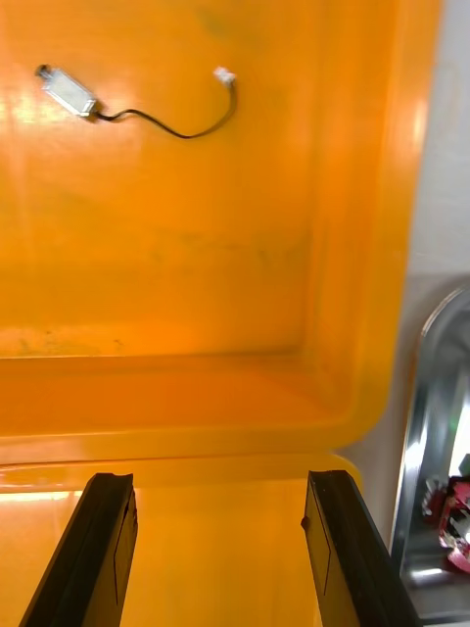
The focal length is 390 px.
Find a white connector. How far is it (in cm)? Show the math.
Pixel: (222, 74)
Edge pixels: (214, 69), (233, 82)
Size in the image = sqrt((233 - 214)**2 + (82 - 69)**2) = 23 px
True size ~ 1.1 cm
Depth = focal length * true size / size in the image = 390 * 1.1 / 23 = 18.7 cm
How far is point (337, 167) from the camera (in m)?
0.185
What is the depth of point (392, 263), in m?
0.150
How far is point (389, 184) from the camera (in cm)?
14.1
